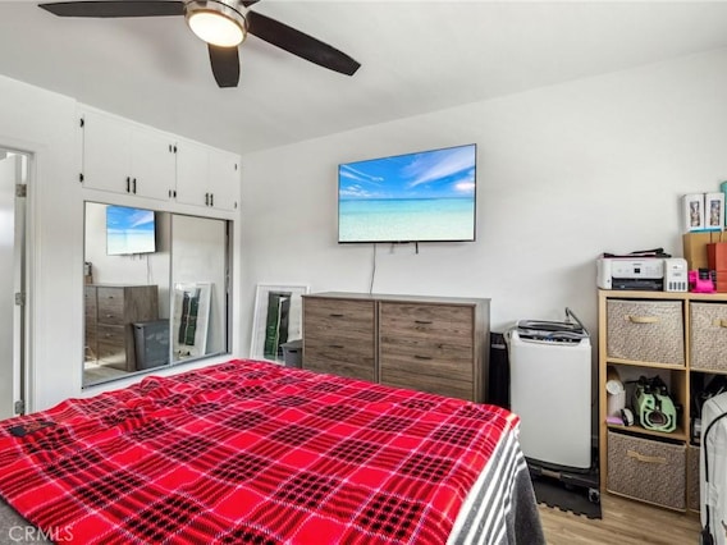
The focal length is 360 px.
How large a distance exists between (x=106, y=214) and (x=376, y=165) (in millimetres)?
2369

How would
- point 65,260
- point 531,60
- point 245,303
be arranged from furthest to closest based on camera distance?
1. point 245,303
2. point 65,260
3. point 531,60

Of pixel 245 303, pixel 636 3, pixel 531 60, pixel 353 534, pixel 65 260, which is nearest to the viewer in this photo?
pixel 353 534

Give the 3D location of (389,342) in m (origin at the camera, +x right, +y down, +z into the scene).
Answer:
(0.19, 0.50, 2.61)

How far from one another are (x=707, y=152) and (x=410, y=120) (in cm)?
202

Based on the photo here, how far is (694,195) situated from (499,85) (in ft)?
4.60

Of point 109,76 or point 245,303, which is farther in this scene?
point 245,303

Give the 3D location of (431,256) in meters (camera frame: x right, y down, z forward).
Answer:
(0.57, -0.13, 3.00)

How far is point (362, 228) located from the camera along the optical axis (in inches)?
125

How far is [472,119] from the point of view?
2834 millimetres

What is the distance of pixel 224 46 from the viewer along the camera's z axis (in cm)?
172

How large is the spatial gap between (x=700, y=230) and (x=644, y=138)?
26.4 inches

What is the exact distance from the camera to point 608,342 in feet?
6.63

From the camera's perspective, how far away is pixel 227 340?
4.19m

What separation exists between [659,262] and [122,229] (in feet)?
13.4

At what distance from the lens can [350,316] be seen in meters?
2.80

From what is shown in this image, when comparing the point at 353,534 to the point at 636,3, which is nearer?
the point at 353,534

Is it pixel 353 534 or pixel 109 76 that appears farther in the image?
pixel 109 76

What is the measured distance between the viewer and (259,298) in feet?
13.2

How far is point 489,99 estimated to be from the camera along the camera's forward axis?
9.05 feet

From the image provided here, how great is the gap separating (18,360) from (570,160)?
4.19 m

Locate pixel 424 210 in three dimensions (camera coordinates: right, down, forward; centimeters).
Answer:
(49, -49, 287)

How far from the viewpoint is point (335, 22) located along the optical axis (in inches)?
75.8
